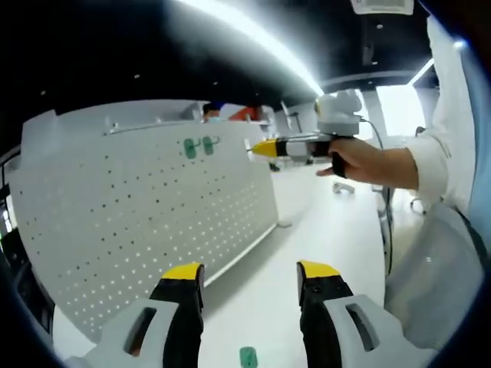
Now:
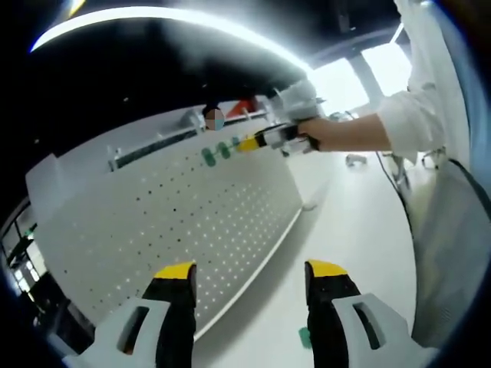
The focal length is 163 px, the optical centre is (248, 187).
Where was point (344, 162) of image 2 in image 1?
[330, 188]
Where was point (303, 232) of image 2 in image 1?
[273, 248]
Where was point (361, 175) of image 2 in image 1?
[346, 203]
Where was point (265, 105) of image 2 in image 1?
[269, 117]
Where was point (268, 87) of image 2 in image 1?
[276, 101]
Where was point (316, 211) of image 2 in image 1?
[290, 230]
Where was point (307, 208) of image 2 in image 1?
[281, 225]
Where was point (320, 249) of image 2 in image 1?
[286, 269]
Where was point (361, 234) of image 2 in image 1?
[333, 262]
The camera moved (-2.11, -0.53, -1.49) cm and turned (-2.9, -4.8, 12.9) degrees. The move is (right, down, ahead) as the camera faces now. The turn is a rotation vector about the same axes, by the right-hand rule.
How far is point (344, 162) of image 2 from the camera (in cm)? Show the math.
Same point in image 1: (330, 188)
Lens distortion: too large to triangulate
Depth by eye ≈ 83.2 cm
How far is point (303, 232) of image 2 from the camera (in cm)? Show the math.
Same point in image 1: (273, 248)
Lens distortion: small
With the camera's turn undone = (273, 248) rotated by (2.9, 4.8, -12.9) degrees = (299, 231)
Disparity in x = 299 − 303 = -4 px, too small to triangulate
Depth by eye ≈ 46.8 cm
